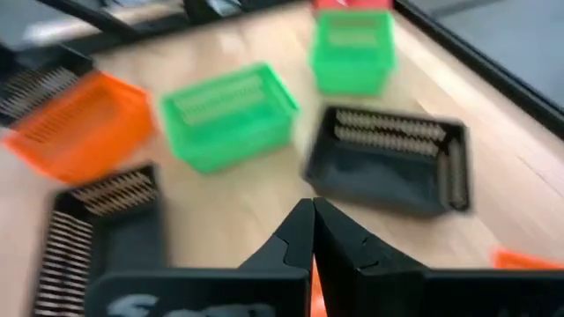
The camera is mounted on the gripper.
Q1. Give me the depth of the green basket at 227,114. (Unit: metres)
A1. Depth: 0.401 m.

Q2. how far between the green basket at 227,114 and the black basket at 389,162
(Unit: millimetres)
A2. approx 221 mm

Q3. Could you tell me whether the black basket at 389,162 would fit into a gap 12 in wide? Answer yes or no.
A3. Yes.

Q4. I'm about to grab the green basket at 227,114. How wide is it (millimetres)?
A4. 146 mm, roughly.

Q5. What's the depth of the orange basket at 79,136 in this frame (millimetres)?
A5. 408 mm or so.

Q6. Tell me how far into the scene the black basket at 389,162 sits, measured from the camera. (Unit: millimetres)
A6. Roughly 335 mm from the viewpoint.

